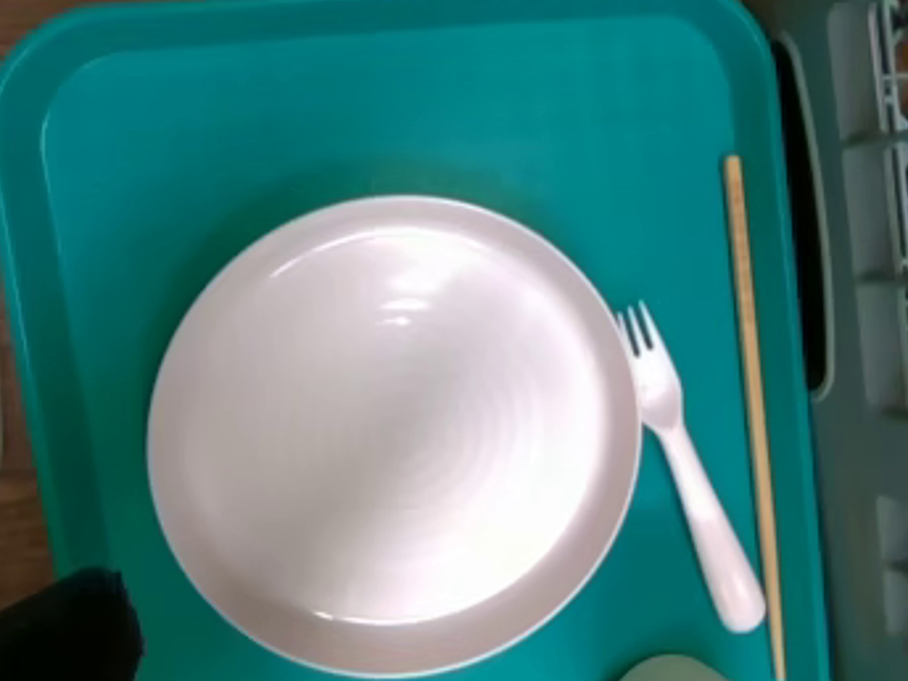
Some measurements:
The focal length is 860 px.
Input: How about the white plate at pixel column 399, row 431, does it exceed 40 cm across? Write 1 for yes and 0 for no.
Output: 0
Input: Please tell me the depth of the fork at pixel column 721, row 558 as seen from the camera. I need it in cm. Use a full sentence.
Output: Along the camera's viewing axis, the fork at pixel column 721, row 558 is 37 cm out.
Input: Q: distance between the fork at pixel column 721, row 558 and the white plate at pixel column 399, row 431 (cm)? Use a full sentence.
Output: Measured in 3D, the distance from the fork at pixel column 721, row 558 to the white plate at pixel column 399, row 431 is 15 cm.
